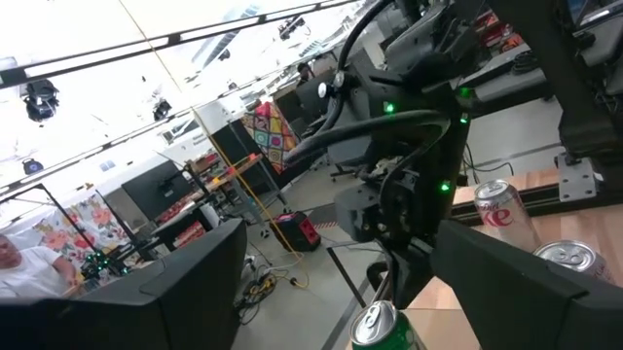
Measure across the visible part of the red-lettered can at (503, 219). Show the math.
True size ≈ 5.9 cm
Opposite edges: (488, 226), (524, 210)
Size in the image = √((524 - 488)² + (226 - 210)²) = 39 px
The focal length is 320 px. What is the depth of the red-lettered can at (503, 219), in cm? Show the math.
Distance from the camera = focal length · true size / size in the image = 320 · 5.9 / 39 = 48.4 cm
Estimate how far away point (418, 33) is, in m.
0.29
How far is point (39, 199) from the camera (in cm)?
324.9
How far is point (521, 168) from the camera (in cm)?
234.1
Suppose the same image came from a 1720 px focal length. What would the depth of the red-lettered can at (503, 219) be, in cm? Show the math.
Distance from the camera = focal length · true size / size in the image = 1720 · 5.9 / 39 = 260.2 cm
